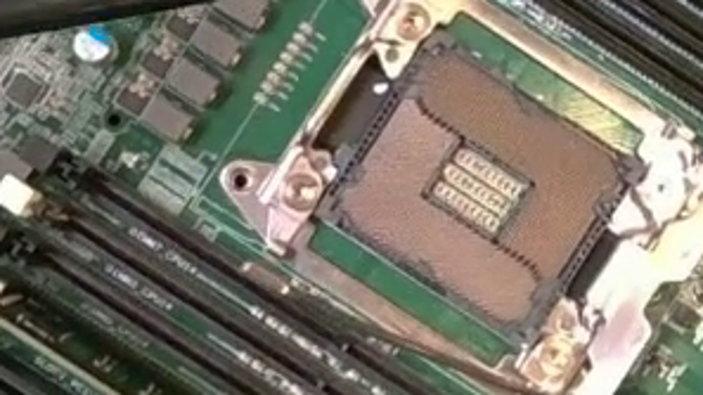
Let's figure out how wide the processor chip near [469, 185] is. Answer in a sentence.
To fit around the processor chip near [469, 185], the fingers should spread 5.9 cm.
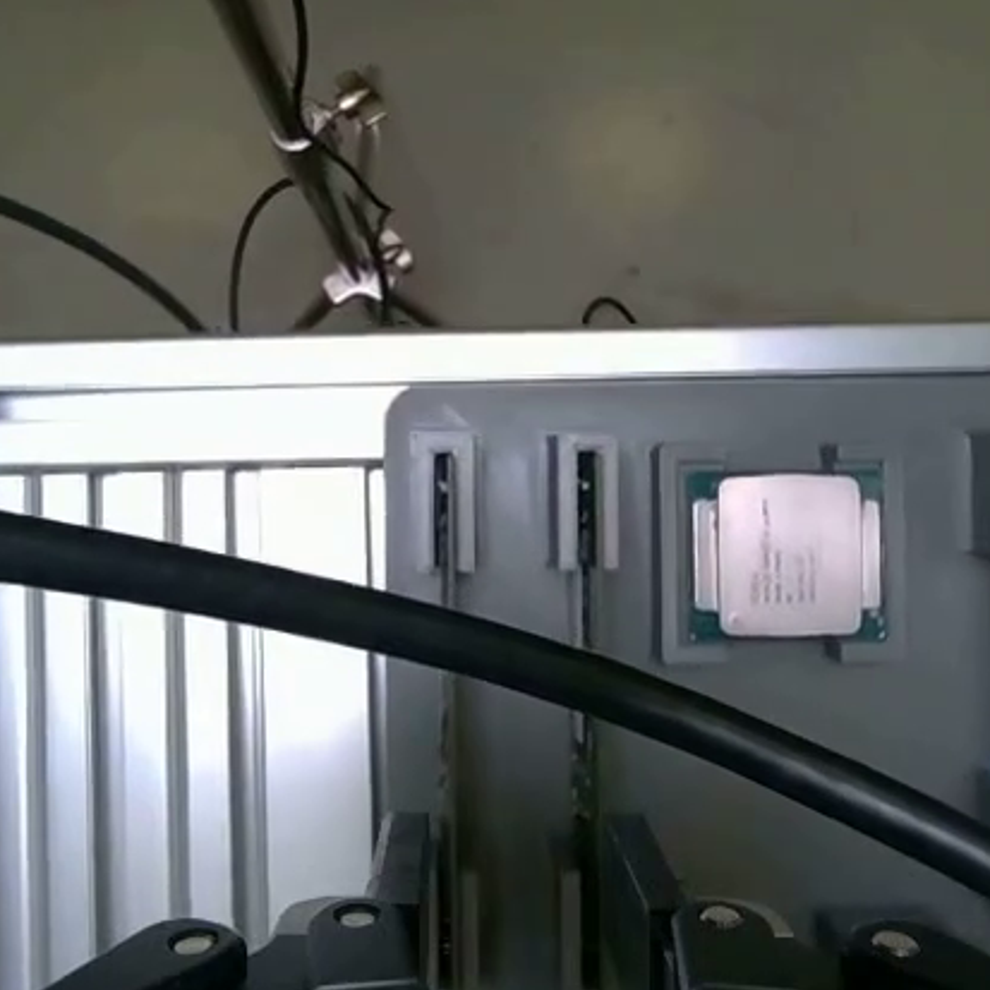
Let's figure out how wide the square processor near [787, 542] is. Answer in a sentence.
To fit around the square processor near [787, 542], the fingers should spread 4.9 cm.
